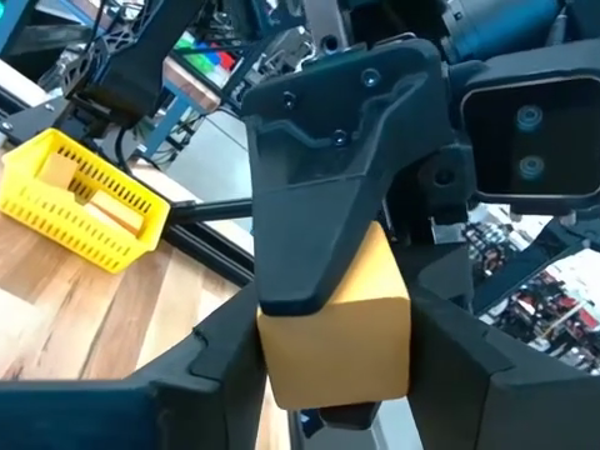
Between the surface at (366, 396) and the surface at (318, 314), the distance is 23 mm.
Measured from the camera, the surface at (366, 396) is 87 mm away.
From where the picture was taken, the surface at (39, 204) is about 375 mm away.
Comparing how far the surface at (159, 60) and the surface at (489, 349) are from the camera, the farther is the surface at (159, 60).
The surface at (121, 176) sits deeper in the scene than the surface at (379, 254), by 385 mm.
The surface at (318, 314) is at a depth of 80 mm.
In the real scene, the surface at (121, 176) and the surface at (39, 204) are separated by 115 mm, point to point.
